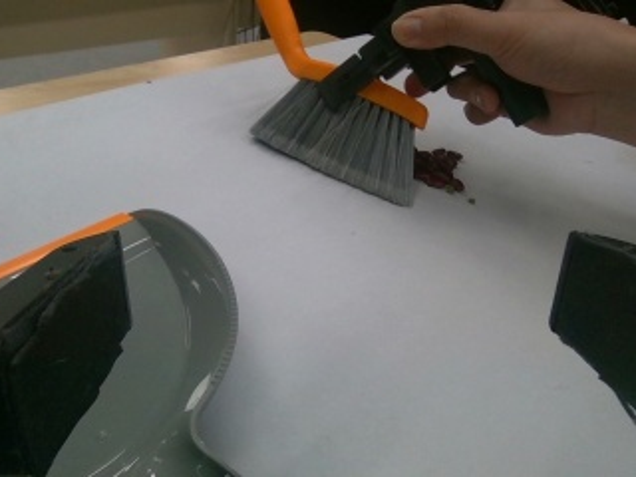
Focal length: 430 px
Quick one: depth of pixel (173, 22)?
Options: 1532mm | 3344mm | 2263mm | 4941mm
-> 1532mm
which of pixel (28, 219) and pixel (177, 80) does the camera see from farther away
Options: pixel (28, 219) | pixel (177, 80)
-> pixel (177, 80)
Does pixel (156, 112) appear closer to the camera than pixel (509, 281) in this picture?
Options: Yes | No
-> No
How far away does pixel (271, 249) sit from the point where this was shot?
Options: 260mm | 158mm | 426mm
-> 260mm
